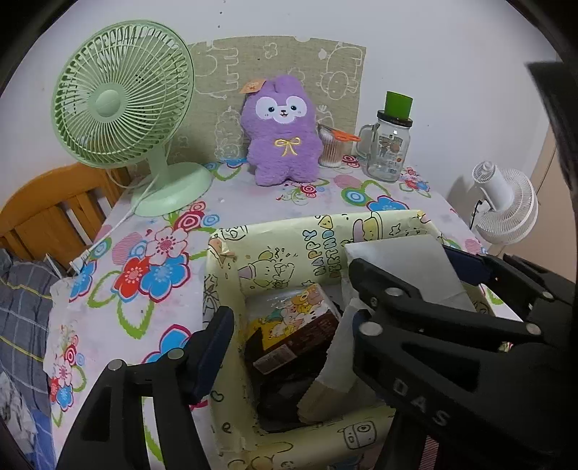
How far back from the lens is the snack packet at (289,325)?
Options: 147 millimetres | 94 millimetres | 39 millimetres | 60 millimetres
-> 147 millimetres
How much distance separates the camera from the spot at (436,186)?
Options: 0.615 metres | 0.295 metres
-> 0.615 metres
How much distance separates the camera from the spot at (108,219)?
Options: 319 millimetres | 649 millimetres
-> 319 millimetres
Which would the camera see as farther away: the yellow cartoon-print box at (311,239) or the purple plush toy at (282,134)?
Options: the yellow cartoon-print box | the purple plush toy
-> the purple plush toy
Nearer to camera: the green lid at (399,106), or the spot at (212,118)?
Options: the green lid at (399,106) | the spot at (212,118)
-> the green lid at (399,106)
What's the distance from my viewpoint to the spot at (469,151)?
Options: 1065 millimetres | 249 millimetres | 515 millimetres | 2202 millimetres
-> 515 millimetres
